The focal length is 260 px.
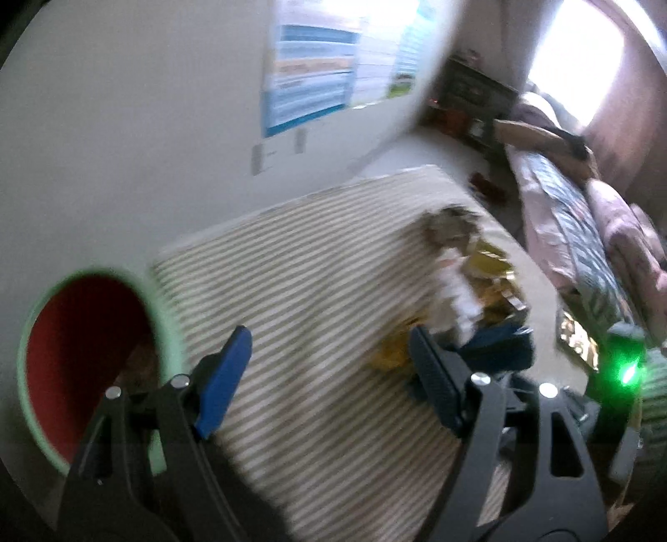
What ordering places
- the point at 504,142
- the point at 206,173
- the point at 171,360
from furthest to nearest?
the point at 504,142, the point at 206,173, the point at 171,360

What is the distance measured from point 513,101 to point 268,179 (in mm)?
2373

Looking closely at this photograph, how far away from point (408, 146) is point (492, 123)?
1048 millimetres

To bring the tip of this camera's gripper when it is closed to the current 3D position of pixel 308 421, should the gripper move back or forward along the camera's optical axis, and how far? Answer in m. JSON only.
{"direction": "forward", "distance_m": 0.058}

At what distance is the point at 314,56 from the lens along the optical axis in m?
0.50

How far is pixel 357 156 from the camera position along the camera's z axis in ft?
3.81

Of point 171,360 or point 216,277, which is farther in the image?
point 216,277

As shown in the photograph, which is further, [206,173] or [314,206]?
[206,173]

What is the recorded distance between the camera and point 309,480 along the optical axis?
155 millimetres

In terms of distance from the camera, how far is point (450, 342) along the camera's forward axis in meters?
0.21

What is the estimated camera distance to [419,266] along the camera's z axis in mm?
318

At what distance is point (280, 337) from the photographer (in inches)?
9.11

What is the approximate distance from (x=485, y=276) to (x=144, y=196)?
0.57 meters

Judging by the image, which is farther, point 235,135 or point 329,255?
point 235,135

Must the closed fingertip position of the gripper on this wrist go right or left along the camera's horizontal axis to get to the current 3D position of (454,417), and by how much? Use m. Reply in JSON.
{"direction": "right", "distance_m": 0.038}

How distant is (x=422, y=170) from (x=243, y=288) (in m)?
0.42

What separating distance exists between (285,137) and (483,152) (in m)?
2.13

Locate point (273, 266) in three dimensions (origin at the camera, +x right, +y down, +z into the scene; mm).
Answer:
(-64, 4, 278)

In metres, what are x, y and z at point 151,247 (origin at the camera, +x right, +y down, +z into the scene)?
(-0.372, -0.032, 0.433)

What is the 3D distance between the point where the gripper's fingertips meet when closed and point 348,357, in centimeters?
11.6

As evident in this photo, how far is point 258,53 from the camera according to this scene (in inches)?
14.65

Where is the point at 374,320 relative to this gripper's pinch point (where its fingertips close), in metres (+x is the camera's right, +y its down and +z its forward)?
(0.044, 0.026, 0.130)

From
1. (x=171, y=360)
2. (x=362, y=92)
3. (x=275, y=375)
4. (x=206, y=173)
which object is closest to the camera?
(x=171, y=360)

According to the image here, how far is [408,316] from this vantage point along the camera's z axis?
0.888 feet

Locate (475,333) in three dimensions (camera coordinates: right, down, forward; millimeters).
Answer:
(132, 65, 204)

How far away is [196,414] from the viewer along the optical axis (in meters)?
0.06

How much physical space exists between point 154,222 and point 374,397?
48.1 centimetres
